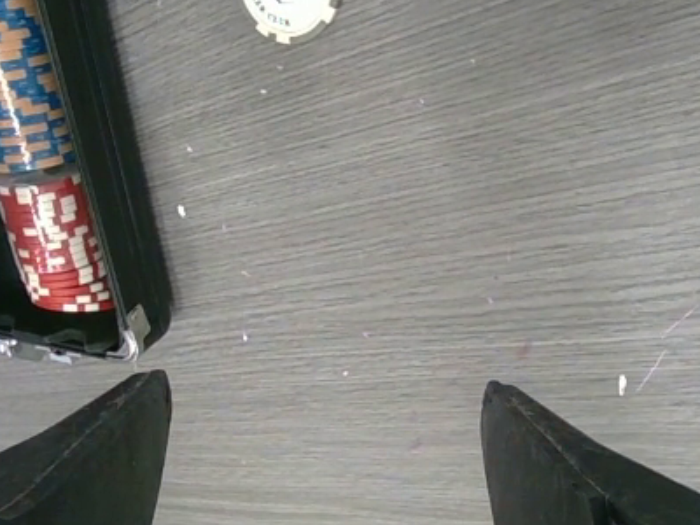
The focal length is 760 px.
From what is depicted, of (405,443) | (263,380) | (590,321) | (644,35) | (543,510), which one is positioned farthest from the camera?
(263,380)

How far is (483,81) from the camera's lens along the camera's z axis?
0.791ft

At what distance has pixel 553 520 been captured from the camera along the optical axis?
9.6 cm

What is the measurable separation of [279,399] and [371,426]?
4.6cm

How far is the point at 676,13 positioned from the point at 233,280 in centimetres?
19.5

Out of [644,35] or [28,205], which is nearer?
[644,35]

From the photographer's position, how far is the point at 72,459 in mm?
95

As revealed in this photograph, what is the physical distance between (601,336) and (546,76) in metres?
0.09

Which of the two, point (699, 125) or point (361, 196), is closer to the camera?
point (699, 125)

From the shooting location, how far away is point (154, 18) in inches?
11.19

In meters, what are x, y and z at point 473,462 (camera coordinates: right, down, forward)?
(0.051, 0.083, 0.310)

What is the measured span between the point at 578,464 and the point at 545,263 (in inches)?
6.65

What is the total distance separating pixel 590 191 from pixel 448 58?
6.1cm

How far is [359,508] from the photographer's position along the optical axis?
35.2cm

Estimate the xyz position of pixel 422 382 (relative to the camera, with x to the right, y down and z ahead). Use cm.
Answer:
(2.9, 4.9, 30.3)

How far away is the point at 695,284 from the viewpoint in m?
0.24

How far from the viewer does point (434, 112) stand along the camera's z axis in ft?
0.83

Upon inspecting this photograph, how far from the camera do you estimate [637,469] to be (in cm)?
9.4

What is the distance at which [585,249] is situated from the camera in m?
0.25

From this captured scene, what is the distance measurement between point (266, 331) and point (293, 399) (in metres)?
0.04

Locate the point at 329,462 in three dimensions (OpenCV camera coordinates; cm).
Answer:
(-0.9, 9.4, 34.8)

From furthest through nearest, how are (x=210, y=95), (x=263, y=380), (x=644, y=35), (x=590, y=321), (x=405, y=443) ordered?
1. (x=263, y=380)
2. (x=405, y=443)
3. (x=210, y=95)
4. (x=590, y=321)
5. (x=644, y=35)
